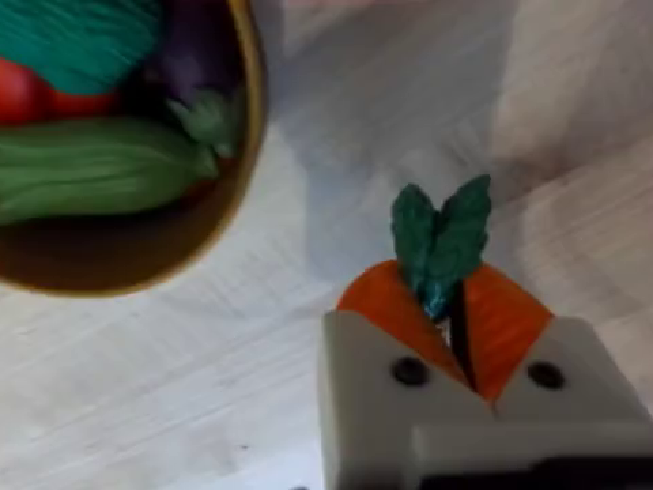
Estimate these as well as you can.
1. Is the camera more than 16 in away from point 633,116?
No
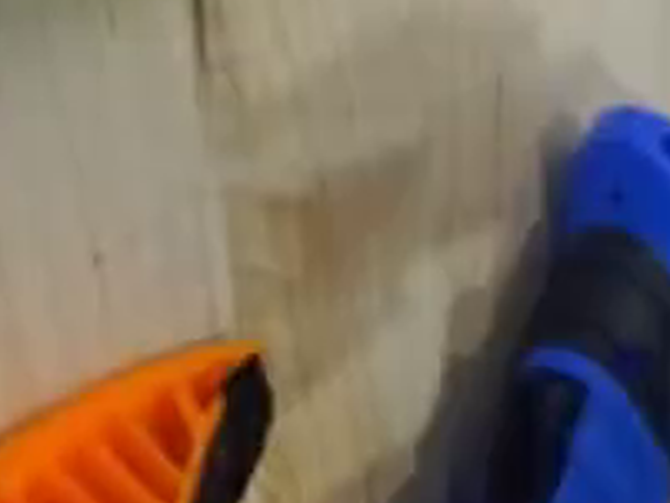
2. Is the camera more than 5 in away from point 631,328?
Yes
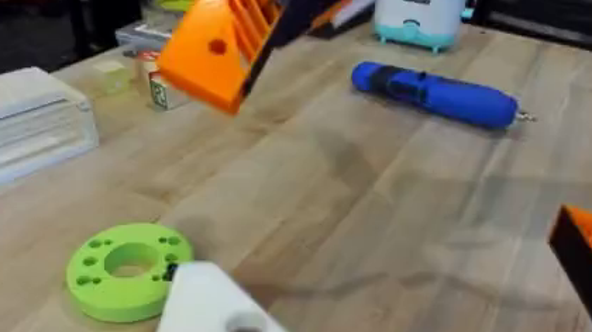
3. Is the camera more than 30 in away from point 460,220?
No
